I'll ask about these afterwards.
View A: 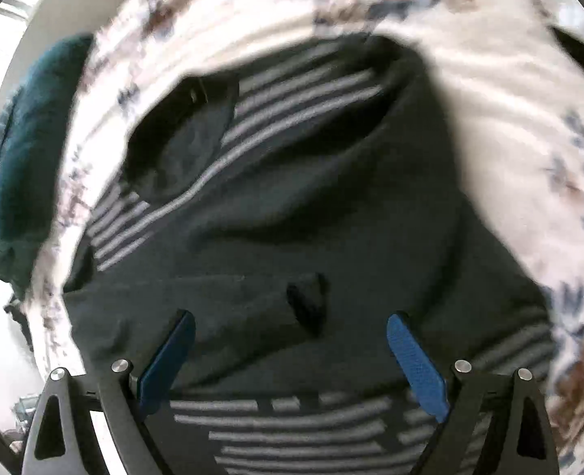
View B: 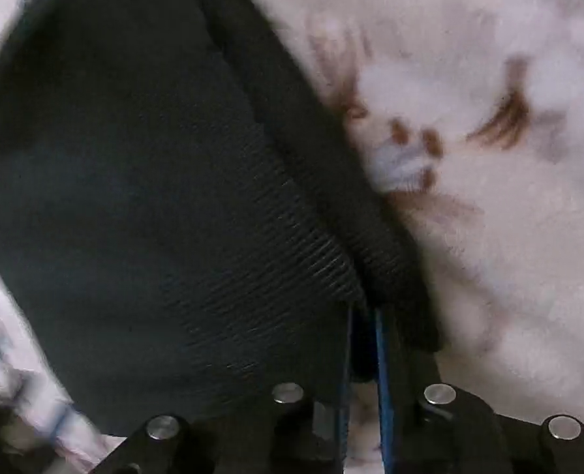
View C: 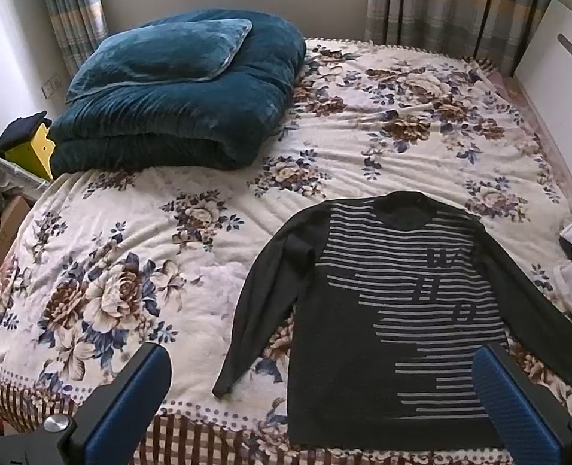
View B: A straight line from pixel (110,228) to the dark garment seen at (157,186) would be 43 mm long.
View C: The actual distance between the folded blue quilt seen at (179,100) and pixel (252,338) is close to 634 mm.
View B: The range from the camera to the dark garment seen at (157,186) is 155 mm.
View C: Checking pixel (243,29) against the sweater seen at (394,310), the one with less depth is the sweater seen at (394,310).
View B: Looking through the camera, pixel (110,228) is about 178 mm away.
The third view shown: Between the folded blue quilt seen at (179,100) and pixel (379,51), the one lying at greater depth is pixel (379,51).
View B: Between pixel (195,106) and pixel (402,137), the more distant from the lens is pixel (195,106).
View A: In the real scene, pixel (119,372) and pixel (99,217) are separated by 289 mm, point to point.
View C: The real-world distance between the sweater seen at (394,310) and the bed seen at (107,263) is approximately 698 mm.
